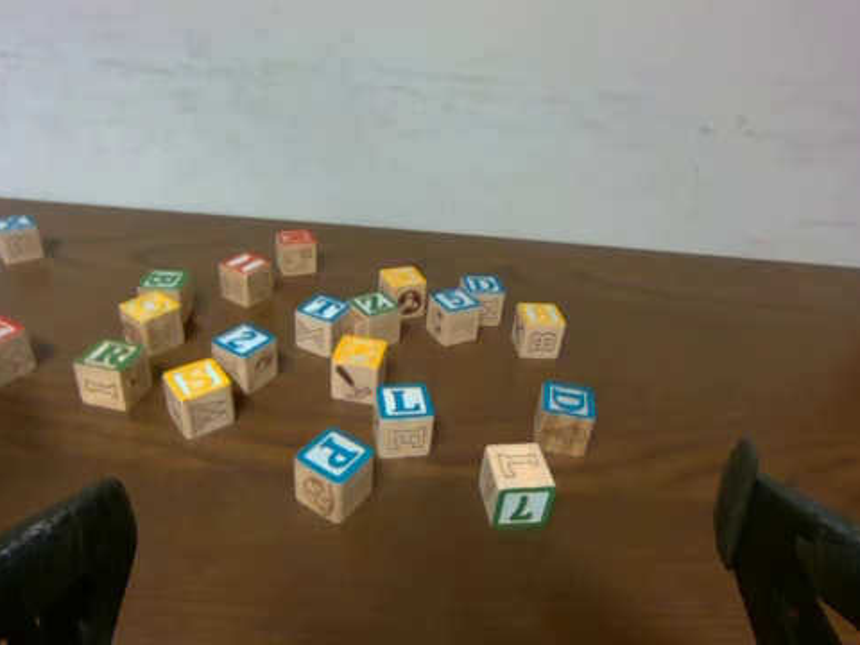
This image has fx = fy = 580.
To put the block at [337, 457] on the opposite side of the yellow-faced cube at [197, 384] in the camera's view, should it be moved left or right? Left
If someone blew on the blue-edged cube at [244, 352] from the side facing the middle of the photo, which way would it drift in the image, left or right? Left
Scanning the photo bottom row first and moving up, which gets encountered earlier, the block at [337, 457] or the blue-edged cube at [244, 352]? The block
In image coordinates where y increases downward, which object has the bigger y value: the blue-edged cube at [244, 352] or the block at [337, 457]? The block
Answer true or false: the block at [337, 457] is to the right of the yellow-faced cube at [197, 384]. True
